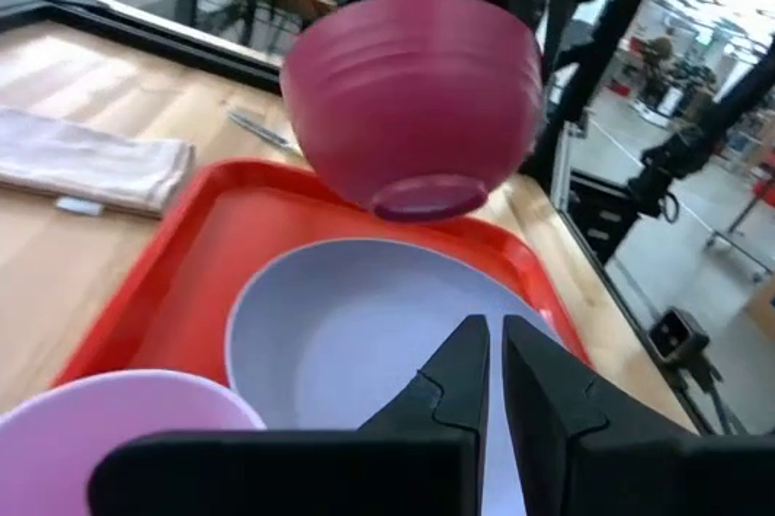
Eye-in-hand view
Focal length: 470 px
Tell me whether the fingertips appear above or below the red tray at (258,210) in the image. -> The fingertips appear below the red tray at (258,210) in the image.
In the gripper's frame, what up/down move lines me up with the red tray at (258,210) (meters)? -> The gripper should go 0.051 meters down.
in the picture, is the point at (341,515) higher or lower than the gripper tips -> The point at (341,515) is lower in the picture.
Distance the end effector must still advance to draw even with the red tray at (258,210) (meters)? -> The red tray at (258,210): 0.329 meters.
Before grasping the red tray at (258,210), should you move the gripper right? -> No
